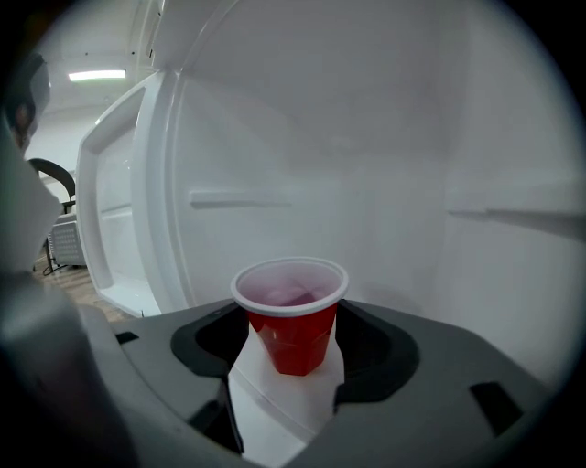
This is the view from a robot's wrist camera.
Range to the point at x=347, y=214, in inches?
That's 6.2 inches.

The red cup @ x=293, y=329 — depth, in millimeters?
I'd estimate 62 millimeters.

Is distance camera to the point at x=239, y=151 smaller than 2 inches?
no

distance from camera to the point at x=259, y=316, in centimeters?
I'd say 6.4 centimeters.

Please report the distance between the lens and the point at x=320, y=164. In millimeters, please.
The camera is 164 millimeters from the point at x=320, y=164.

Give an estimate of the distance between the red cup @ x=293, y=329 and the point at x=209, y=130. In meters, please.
Roughly 0.179 meters in a straight line.

